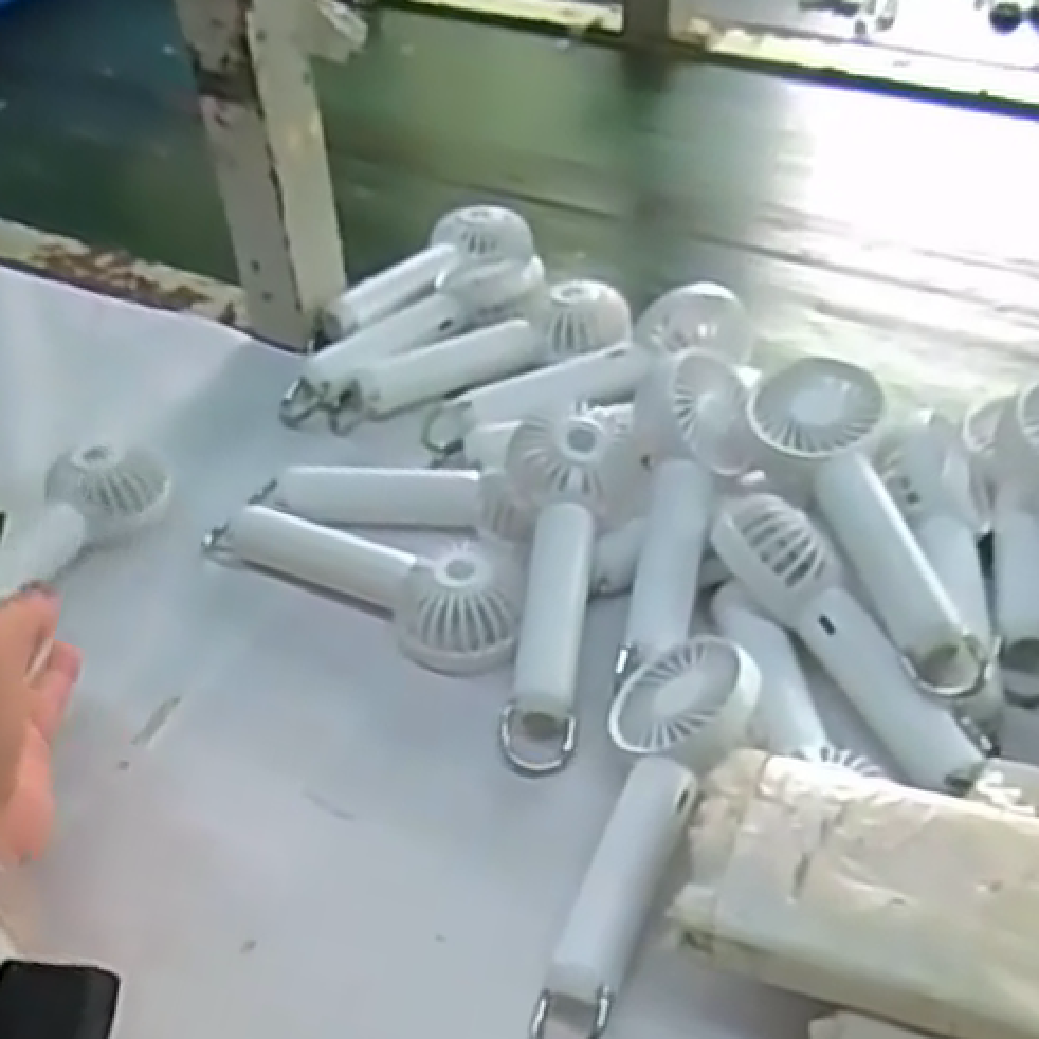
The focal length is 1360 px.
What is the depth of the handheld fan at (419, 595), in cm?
58.4
